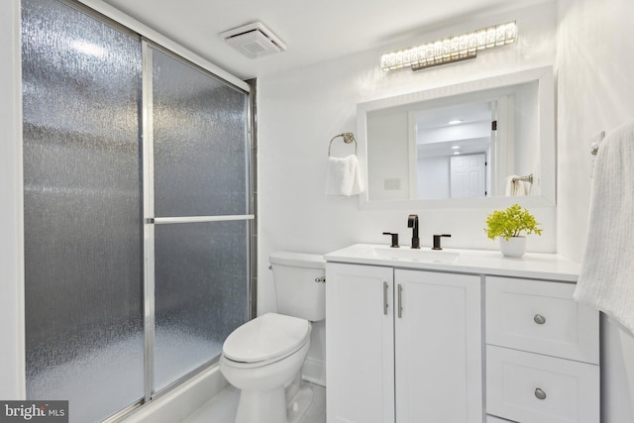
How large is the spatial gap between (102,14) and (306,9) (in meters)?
0.95

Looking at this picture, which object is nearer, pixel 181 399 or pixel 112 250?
pixel 112 250

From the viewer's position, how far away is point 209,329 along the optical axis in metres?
1.91

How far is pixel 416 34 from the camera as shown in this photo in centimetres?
169

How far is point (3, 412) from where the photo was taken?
440mm

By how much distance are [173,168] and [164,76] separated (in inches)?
20.4

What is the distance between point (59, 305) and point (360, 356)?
130 cm

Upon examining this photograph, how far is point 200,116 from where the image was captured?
189 cm

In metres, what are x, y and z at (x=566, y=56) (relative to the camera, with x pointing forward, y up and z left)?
(1.31, 0.69, -1.11)

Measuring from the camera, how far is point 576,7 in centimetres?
119

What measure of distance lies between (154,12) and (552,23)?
198 cm

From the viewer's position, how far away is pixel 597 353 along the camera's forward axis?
3.23 feet

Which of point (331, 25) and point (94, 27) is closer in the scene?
point (94, 27)

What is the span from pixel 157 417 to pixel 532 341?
1.76 meters

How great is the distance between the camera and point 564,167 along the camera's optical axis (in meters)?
1.34

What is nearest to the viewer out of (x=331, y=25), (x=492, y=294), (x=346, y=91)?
(x=492, y=294)

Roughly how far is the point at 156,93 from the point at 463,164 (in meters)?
1.71

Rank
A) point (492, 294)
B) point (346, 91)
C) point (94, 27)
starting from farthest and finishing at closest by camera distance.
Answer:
1. point (346, 91)
2. point (94, 27)
3. point (492, 294)

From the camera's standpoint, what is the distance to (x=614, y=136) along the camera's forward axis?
747 millimetres

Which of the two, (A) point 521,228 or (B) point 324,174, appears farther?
(B) point 324,174

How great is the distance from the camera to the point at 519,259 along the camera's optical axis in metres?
1.33

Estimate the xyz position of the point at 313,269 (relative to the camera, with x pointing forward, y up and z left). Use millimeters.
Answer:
(1803, -357, 21)

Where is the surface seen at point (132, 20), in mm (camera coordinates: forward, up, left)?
(1459, 946, 915)
